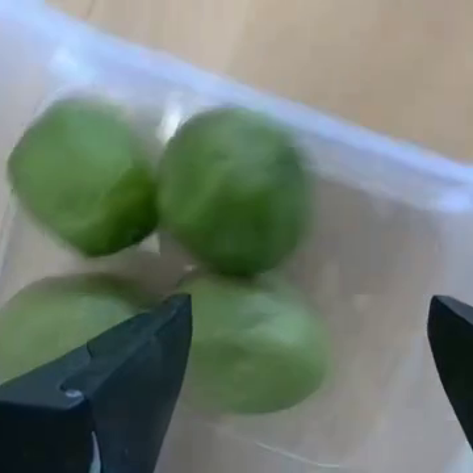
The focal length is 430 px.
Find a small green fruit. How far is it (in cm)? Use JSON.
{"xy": [259, 343], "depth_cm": 13.4}
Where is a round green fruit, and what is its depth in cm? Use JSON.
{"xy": [233, 172], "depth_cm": 11.9}
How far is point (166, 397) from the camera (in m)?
0.10
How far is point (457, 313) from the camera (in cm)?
9.1
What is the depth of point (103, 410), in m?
0.07
